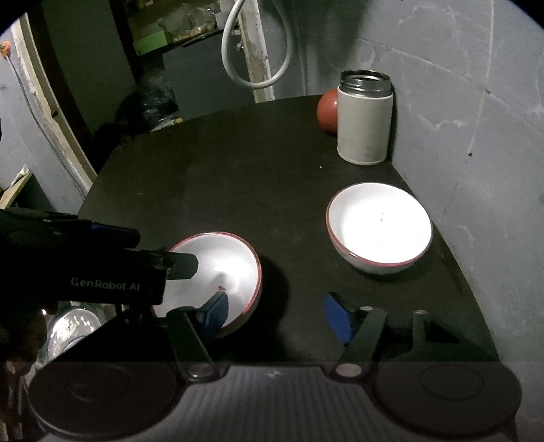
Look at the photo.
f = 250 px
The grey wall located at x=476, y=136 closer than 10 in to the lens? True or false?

True

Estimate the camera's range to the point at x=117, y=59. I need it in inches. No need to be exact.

48 in

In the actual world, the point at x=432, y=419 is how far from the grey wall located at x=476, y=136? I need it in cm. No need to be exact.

20 cm

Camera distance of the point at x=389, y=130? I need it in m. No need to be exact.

0.26 m

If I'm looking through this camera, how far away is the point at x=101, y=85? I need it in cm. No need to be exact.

117 cm

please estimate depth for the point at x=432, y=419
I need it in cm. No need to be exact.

3 cm

